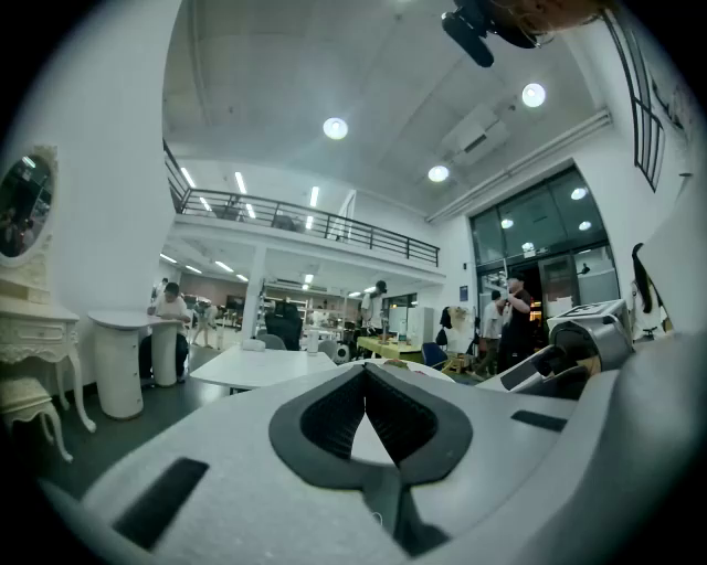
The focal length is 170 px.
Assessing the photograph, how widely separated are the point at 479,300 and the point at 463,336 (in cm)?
121.9

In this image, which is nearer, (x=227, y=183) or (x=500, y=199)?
(x=500, y=199)

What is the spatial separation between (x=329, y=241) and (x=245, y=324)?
104.81 inches

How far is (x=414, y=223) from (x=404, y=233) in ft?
2.469

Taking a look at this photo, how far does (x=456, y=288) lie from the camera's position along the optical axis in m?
4.873

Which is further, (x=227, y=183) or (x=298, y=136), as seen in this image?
(x=227, y=183)

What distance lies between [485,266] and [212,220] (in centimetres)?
735.4

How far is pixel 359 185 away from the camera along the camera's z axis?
16.213ft

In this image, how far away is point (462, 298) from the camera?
4611mm

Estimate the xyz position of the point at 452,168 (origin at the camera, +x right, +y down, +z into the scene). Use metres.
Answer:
(2.777, -3.399, 3.991)

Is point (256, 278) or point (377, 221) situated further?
point (377, 221)

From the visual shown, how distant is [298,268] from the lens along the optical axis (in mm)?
4948

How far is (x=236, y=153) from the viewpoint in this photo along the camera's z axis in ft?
11.557

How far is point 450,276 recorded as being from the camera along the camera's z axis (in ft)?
16.969

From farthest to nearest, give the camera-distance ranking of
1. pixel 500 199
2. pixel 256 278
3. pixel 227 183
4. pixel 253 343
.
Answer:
pixel 227 183
pixel 500 199
pixel 256 278
pixel 253 343

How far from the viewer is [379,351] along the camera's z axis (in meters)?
2.009

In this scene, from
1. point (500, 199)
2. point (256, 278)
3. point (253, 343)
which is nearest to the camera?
point (253, 343)

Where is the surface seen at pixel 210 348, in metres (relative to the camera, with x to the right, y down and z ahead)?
(-3.942, 1.747, 3.436)

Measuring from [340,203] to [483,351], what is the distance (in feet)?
22.422

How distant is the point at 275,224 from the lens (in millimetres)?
3764

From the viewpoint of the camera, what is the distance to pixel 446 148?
3437 mm

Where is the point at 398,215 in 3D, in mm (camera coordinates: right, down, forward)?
(1374, -2321, 5451)

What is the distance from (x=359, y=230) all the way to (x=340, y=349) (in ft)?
10.531
